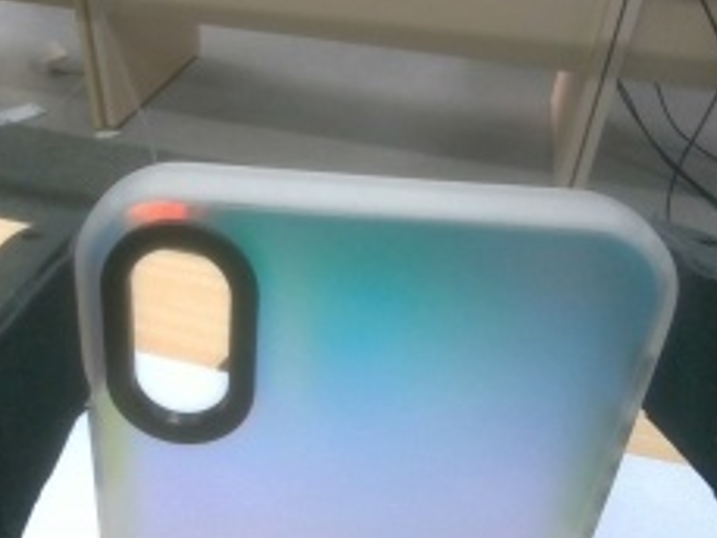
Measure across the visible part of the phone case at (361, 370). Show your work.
Actual span ≈ 6.7 cm
Edges: (89, 370), (649, 370)
Apparent span = 649 - 89 = 560 px
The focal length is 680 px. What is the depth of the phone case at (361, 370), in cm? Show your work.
Depth = focal length · actual span / apparent span = 680 · 6.7 / 560 = 8.1 cm
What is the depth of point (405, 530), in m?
0.09
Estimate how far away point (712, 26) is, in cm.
132.3
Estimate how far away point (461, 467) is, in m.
0.09
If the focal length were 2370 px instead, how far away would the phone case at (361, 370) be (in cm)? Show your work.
Depth = focal length · actual span / apparent span = 2370 · 6.7 / 560 = 28.4 cm
